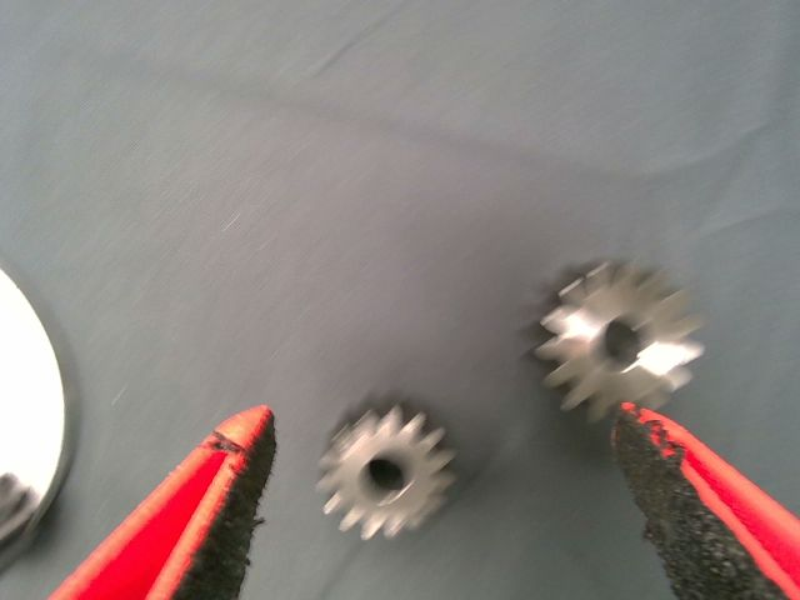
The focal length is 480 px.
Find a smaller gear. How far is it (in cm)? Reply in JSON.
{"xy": [388, 478], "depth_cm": 16.2}
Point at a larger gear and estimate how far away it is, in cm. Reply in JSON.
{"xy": [620, 346], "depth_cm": 15.5}
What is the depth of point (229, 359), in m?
0.174
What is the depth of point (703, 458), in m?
0.071
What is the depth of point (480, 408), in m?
0.183
